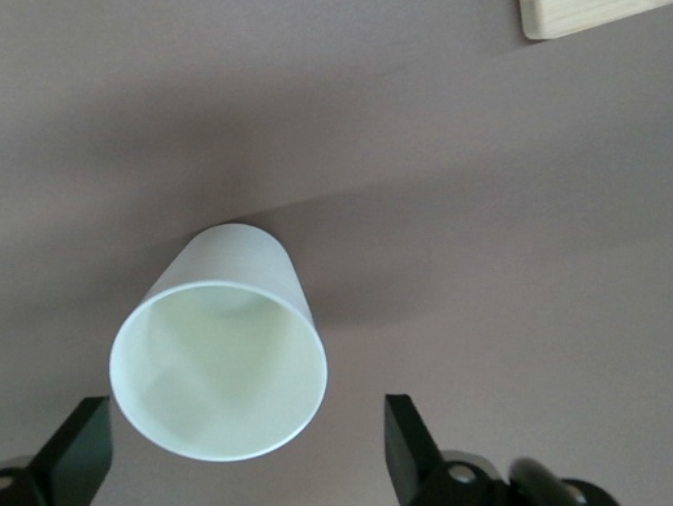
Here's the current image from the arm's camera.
### To centre the cup in the shot, which way should the camera pan, right or left?
left

### For a grab at the centre of this view, which way should the robot correct to get the cup, left or right?
left

